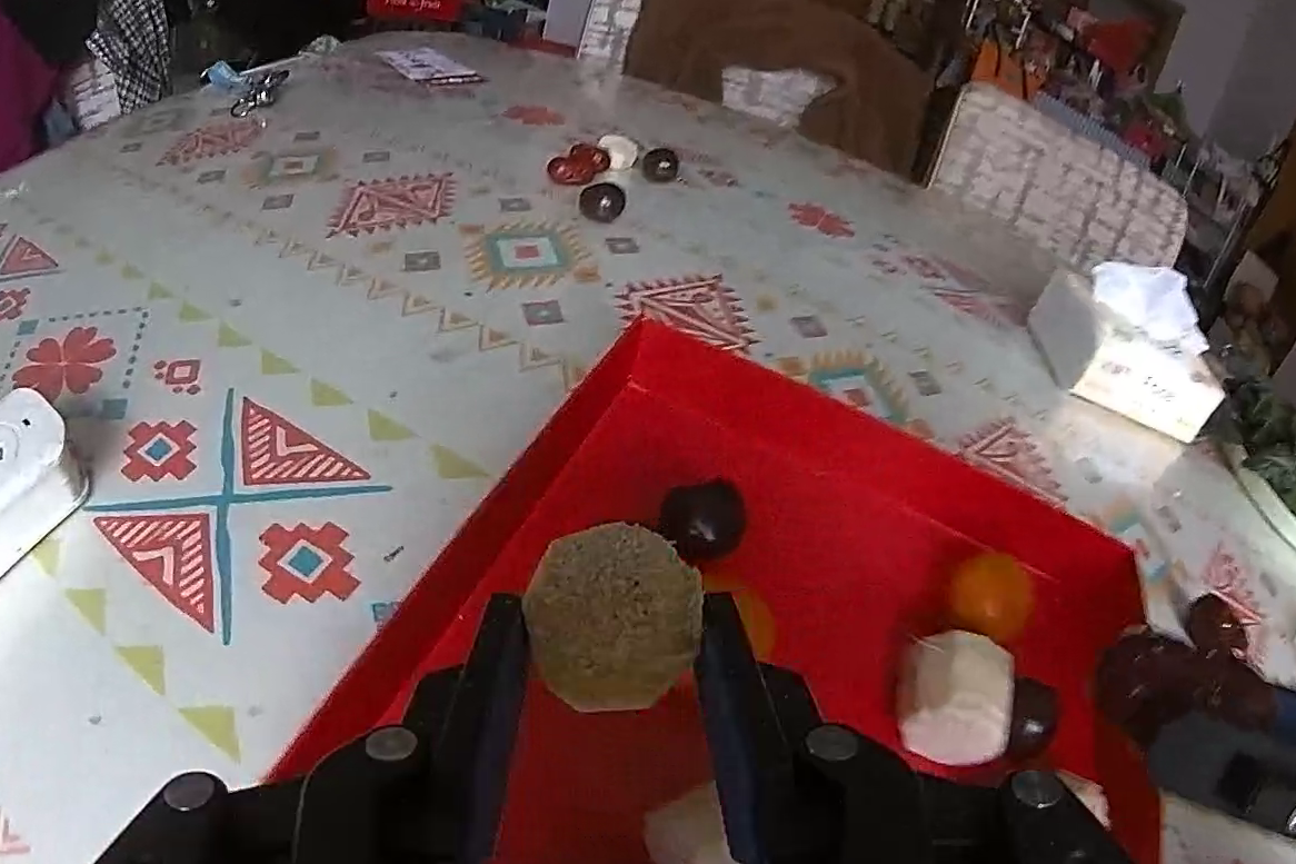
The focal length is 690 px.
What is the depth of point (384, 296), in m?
0.302
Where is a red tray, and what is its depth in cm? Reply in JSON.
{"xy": [837, 424], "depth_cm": 25.4}
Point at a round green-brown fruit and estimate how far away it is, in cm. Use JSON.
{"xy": [614, 617], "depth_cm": 11.1}
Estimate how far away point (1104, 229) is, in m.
0.750
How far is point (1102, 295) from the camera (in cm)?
36.3
